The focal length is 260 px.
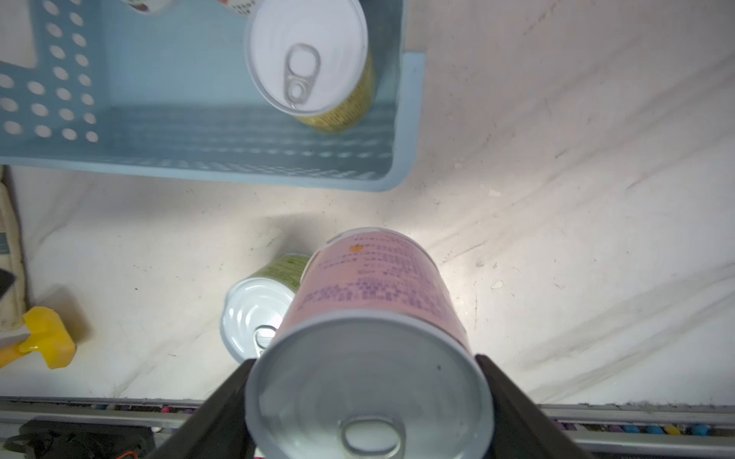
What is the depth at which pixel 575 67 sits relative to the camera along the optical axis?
18.7 cm

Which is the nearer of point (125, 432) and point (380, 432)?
point (380, 432)

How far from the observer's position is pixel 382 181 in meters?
0.138

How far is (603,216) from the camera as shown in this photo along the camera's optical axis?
0.200 meters

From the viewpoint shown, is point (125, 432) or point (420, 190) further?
point (125, 432)

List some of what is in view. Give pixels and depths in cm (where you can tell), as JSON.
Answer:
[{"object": "light blue basket", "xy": [199, 159]}, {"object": "green can", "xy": [258, 313], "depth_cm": 19.3}]

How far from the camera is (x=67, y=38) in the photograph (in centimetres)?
21.0

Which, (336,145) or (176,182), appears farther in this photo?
(176,182)

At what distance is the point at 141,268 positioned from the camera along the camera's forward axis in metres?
0.277

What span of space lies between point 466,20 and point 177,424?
1.605 feet

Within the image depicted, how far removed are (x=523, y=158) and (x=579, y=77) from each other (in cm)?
6.2

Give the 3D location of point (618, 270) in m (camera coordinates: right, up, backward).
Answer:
(0.203, -0.035, -0.205)

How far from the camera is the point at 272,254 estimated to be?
0.250 meters

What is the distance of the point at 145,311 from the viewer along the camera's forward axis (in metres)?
0.286

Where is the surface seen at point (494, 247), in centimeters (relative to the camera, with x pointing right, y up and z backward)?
(11.1, -1.8, -21.7)

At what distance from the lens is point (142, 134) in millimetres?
247

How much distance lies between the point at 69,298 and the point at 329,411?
1.332 ft

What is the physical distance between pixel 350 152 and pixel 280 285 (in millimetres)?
114
